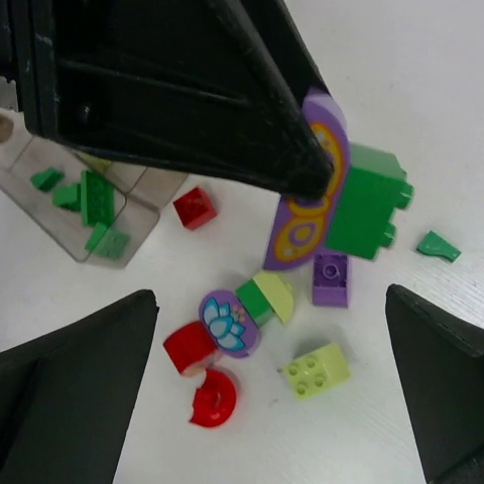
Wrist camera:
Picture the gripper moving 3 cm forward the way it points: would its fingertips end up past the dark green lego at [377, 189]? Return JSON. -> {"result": true}
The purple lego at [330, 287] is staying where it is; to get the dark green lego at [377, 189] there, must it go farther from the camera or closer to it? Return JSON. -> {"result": "farther"}
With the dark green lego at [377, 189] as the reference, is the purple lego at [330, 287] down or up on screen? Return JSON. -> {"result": "down"}
